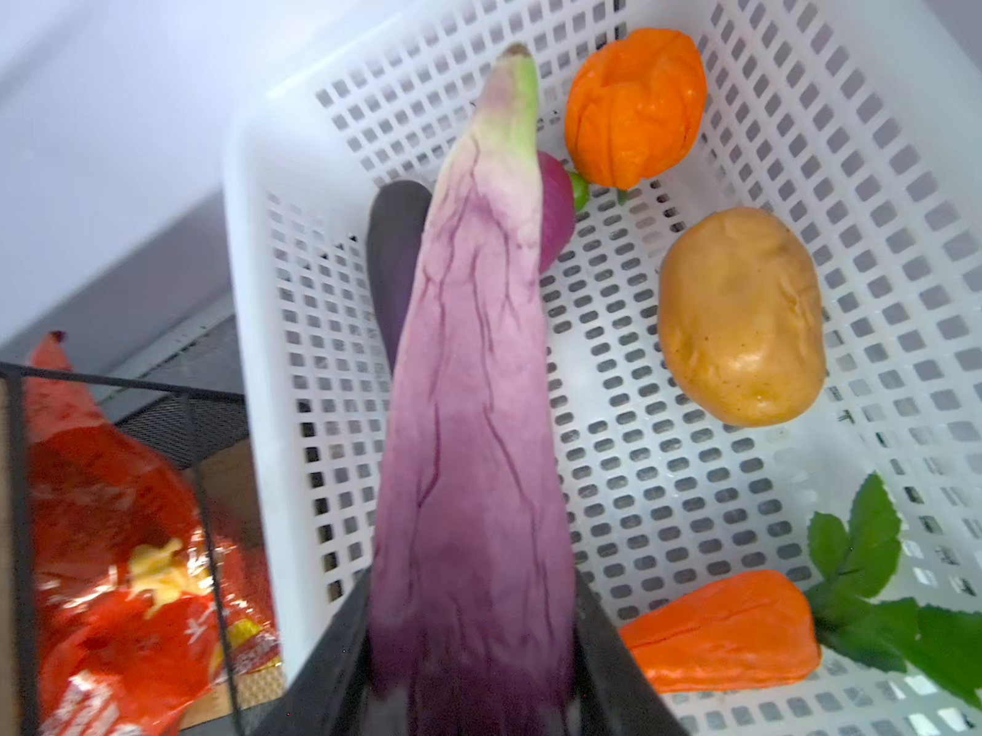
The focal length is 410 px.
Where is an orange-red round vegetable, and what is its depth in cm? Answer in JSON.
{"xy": [640, 85], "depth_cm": 19.2}
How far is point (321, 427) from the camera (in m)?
0.189
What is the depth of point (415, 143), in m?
0.248
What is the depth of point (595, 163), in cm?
21.5
